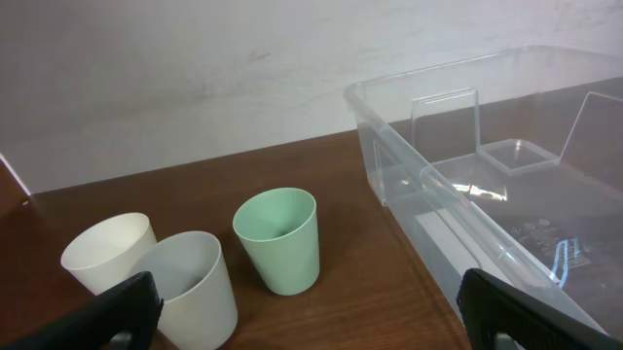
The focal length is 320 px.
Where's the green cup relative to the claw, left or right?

left

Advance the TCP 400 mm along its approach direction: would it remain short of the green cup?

No

